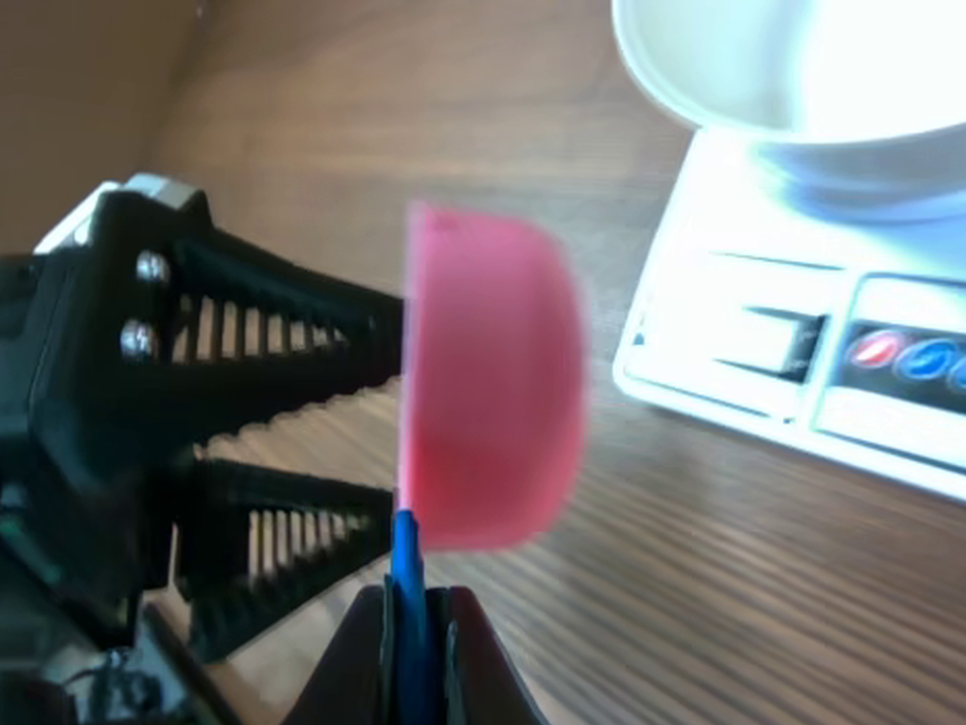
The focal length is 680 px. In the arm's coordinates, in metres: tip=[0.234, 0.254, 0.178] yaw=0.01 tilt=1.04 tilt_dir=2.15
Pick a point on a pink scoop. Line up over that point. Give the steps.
Pink scoop: pixel (489, 408)
Spot straight below the gripper: (803, 635)
Gap right in the picture ≈ 0.003 m
Gap up in the picture ≈ 0.035 m
Picture right, in the arm's axes = (cos(yaw), sin(yaw)) = (cos(0.01), sin(0.01)) = (1.000, 0.010)
Picture up, in the arm's axes = (-sin(yaw), cos(yaw)) = (-0.010, 1.000)
Move = gap right × picture right + gap up × picture up = 0.003 × (1.000, 0.010) + 0.035 × (-0.010, 1.000) = (0.003, 0.035) m
New position = tip + move = (0.234, 0.254) + (0.003, 0.035) = (0.237, 0.289) m
Length of the move = √(0.003² + 0.035²) = 0.035 m
Lined up before the move (within 0.02 m)? 0.035 ≥ 0.02, so no
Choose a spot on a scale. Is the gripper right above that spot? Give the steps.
Scale: pixel (875, 343)
Spot straight below the gripper: (803, 635)
Gap right in the picture ≈ 0.044 m
Gap up in the picture ≈ 0.088 m
Picture right, in the arm's axes = (cos(yaw), sin(yaw)) = (cos(0.01), sin(0.01)) = (1.000, 0.010)
Picture up, in the arm's axes = (-sin(yaw), cos(yaw)) = (-0.010, 1.000)
Move = gap right × picture right + gap up × picture up = 0.044 × (1.000, 0.010) + 0.088 × (-0.010, 1.000) = (0.043, 0.088) m
New position = tip + move = (0.234, 0.254) + (0.043, 0.088) = (0.277, 0.342) m
Length of the move = √(0.043² + 0.088²) = 0.098 m
Lined up (within 0.02 m)? 0.098 ≥ 0.02, so no
